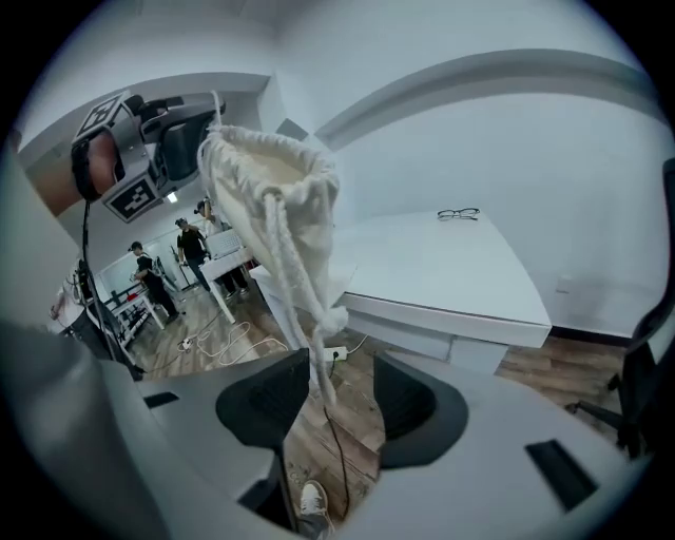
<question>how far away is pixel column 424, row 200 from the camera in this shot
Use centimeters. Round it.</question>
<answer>87</answer>
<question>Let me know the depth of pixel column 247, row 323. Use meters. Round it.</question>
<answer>1.69</answer>
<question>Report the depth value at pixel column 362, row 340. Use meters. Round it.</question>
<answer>1.09</answer>
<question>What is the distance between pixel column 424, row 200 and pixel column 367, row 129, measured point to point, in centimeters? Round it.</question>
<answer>63</answer>
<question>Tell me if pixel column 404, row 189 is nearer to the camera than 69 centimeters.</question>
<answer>no</answer>
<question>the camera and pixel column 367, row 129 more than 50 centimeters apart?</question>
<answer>yes</answer>
